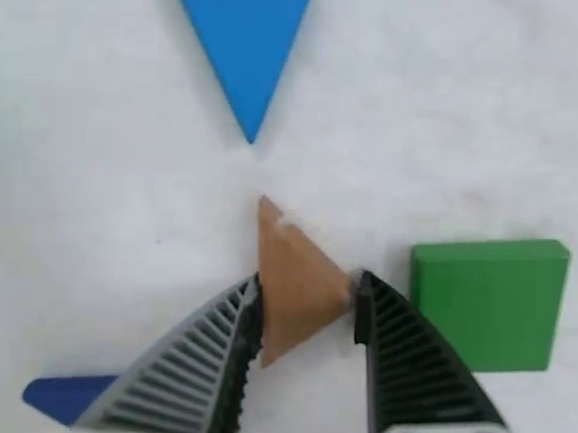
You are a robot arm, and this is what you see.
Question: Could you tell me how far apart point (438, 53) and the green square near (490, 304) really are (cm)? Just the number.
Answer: 6.0

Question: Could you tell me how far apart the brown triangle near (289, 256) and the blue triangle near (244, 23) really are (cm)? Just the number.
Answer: 5.2

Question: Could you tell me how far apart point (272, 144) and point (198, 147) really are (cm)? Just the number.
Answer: 1.7

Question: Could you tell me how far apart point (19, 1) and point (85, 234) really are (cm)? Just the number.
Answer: 5.3

